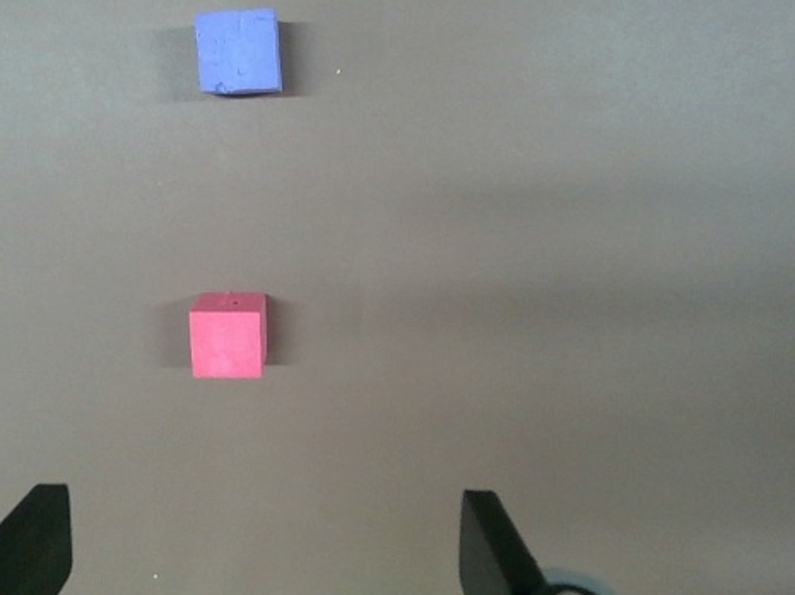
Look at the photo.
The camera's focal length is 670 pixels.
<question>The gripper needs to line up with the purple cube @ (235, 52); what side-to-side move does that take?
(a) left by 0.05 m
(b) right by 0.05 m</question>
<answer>a</answer>
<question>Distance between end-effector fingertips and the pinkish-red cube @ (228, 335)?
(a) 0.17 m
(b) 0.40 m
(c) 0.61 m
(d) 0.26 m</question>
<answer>b</answer>
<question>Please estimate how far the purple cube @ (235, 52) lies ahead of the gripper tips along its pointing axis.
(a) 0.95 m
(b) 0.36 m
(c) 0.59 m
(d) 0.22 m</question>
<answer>b</answer>
